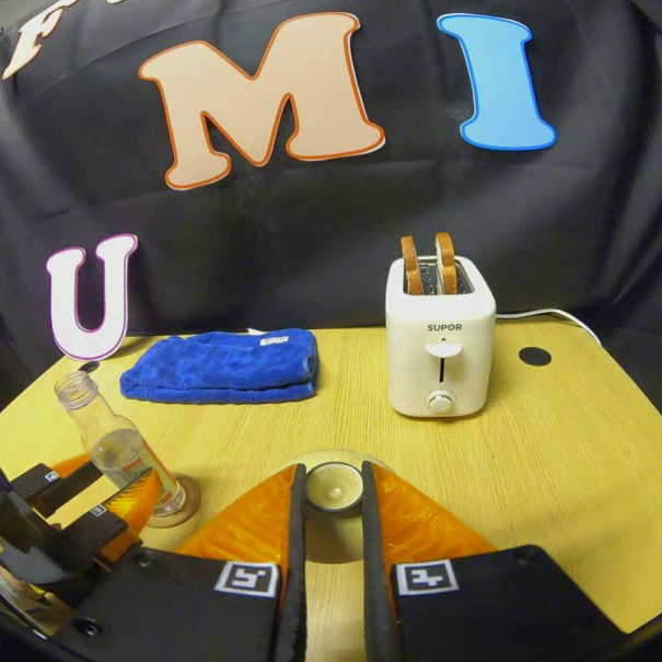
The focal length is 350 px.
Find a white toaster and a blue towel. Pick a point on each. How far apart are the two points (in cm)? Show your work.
White toaster: at (437, 323), depth ≈ 35.7 cm
Blue towel: at (213, 367), depth ≈ 54.8 cm
Difference across the image ≈ 31.5 cm
Depth difference = 54.8 − 35.7 = 19.1 cm
Total distance = √(difference across the image² + depth difference²) = √(31.5² + 19.1²) = 36.8 cm
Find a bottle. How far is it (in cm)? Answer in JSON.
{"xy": [120, 454], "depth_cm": 25.0}
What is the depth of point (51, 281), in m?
0.681
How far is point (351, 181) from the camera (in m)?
0.554
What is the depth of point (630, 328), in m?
0.543
